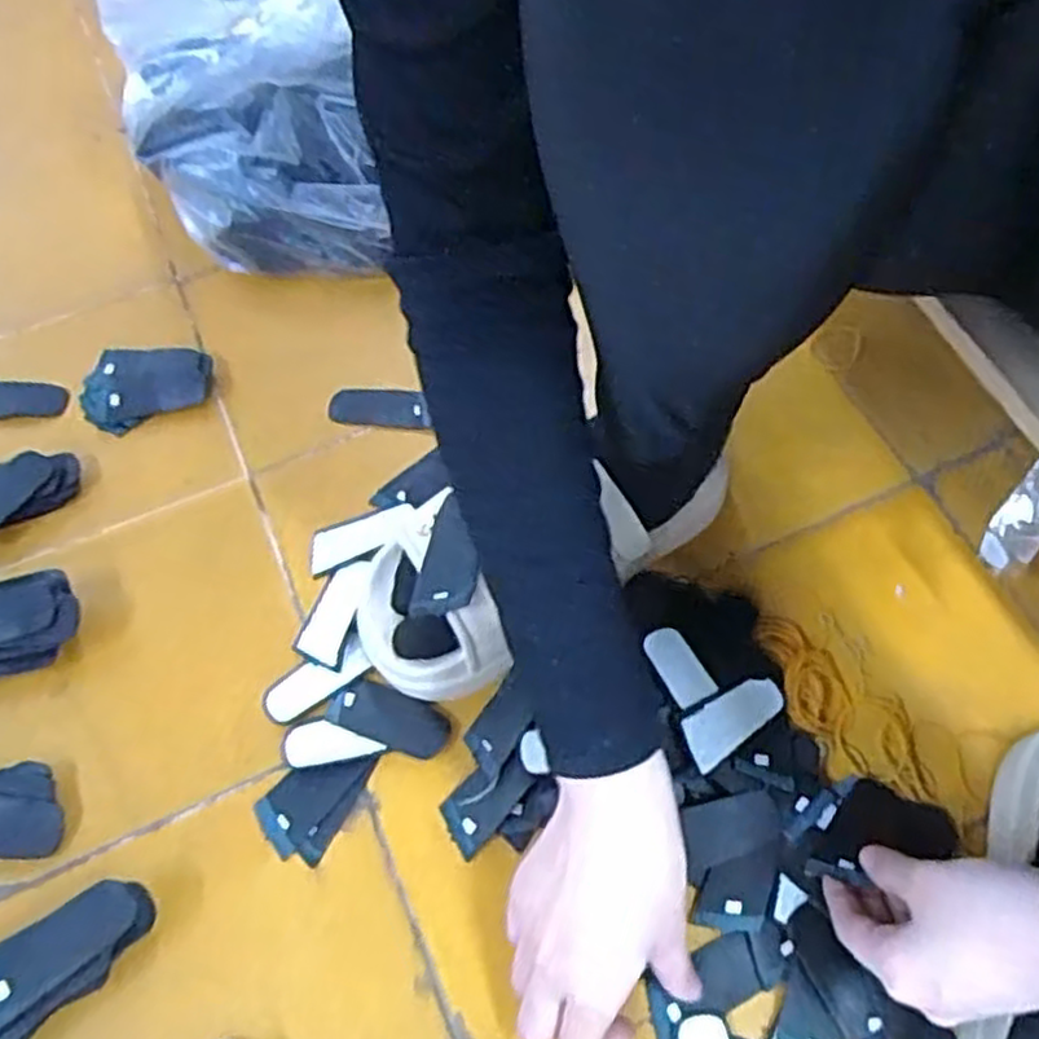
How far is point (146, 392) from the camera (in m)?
0.61
